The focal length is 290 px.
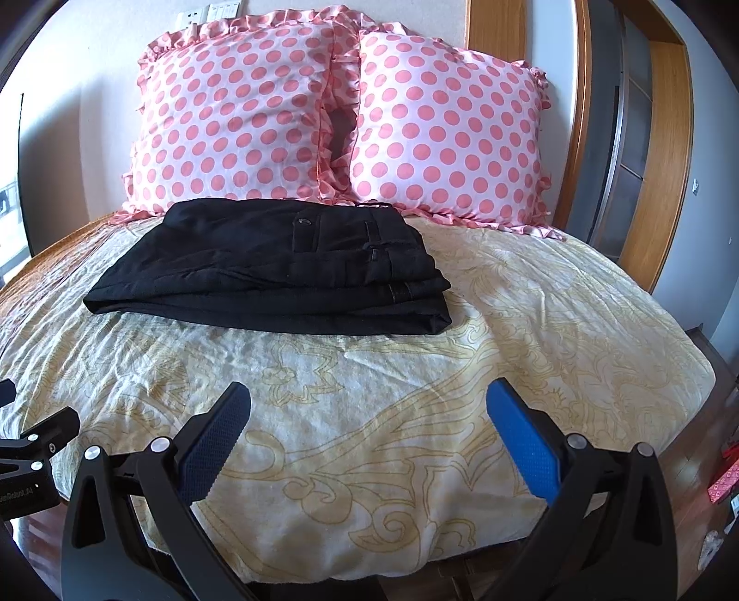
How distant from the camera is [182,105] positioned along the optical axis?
33.6cm

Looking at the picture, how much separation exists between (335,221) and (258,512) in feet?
0.857

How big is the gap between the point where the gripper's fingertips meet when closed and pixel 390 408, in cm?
2.7

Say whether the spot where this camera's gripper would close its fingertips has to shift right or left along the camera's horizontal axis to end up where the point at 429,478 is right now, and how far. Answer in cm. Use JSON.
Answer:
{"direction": "right", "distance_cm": 2.6}

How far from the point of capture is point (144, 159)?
0.348 m

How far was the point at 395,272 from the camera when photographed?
0.649 feet

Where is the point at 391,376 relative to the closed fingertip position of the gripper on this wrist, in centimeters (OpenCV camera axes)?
(1.2, 0.8, 3.6)

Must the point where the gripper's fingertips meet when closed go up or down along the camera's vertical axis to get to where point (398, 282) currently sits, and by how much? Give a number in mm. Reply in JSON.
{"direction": "up", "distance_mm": 51}

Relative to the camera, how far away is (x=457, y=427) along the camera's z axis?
13.7 cm

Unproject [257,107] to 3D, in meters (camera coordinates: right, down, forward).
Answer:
(-0.185, -0.321, 0.363)

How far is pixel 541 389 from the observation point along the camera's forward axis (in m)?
0.155

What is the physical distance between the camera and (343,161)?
1.546ft

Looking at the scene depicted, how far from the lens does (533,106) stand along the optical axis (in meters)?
0.371

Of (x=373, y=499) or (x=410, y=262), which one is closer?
(x=373, y=499)

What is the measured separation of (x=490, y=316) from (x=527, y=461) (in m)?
0.163

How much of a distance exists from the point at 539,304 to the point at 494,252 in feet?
0.417

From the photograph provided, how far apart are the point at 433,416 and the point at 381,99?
1.512ft

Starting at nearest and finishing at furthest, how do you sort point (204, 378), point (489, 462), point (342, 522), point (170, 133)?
point (342, 522) → point (489, 462) → point (204, 378) → point (170, 133)

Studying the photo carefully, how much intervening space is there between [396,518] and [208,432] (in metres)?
0.080

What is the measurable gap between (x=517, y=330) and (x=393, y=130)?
0.358m

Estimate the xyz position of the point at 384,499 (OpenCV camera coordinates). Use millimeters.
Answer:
(6, 83, 99)

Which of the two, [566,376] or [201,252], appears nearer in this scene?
[566,376]

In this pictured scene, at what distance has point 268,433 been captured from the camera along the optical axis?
0.123 meters

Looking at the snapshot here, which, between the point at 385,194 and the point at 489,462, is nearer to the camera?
the point at 489,462

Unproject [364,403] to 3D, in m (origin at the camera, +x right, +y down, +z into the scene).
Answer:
(-0.003, 0.054, 0.146)

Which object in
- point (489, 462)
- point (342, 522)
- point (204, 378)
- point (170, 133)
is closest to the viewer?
point (342, 522)

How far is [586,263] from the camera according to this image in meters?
0.379
